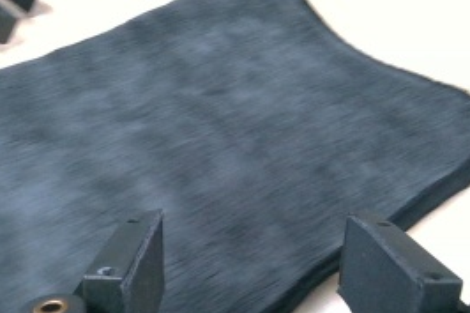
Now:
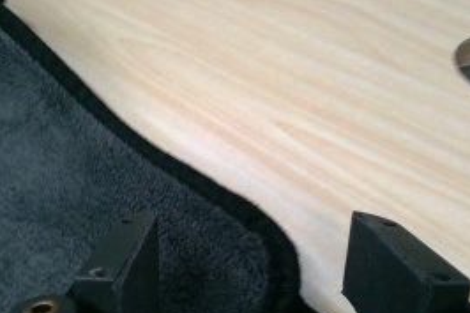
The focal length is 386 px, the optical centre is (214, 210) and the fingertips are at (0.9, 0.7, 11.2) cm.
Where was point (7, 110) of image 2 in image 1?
[273, 30]
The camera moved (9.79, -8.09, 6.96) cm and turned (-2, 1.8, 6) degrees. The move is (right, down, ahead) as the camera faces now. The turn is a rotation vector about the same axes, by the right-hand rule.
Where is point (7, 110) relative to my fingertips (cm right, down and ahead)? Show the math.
In image 1: (273, 30)
Lens distortion: small
With the camera's turn undone = (273, 30) rotated by (2, -1.8, -6) degrees = (242, 9)
Disparity in x = 242 - 7 = 235 px
Pixels from centre = 242 - 214 = 28 px
Depth = (focal length * move right - pixels from centre * move ahead) / disparity = (386 * 9.79 - 28 * 6.96) / 235 = (3778.94 - 194.88) / 235 = 3584.06 / 235 = 15.3 cm
Right of the camera = (x - centre x) * depth / focal length = (7 - 214) * 15.3 / 386 = -8.2 cm
Down from the camera = (y - centre y) * depth / focal length = (110 - 210) * 15.3 / 386 = -4.0 cm
Offset = (right, down, depth) - fingertips = (-8.2, -4.0, 15.3) - (0.9, 0.7, 11.2) = (-9.1, -4.7, 4.1) cm
Between the fingers? no
